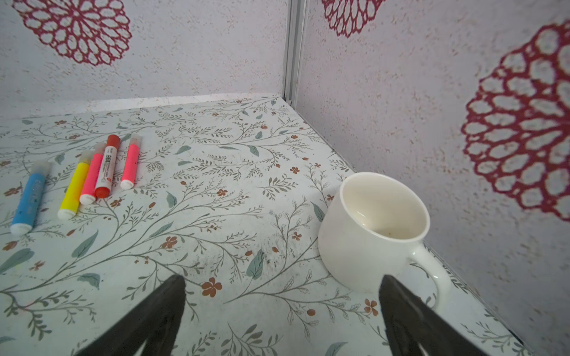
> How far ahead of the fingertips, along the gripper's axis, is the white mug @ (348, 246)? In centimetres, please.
7 cm.
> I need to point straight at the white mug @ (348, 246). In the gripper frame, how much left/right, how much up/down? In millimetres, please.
Right 62 mm, down 52 mm.
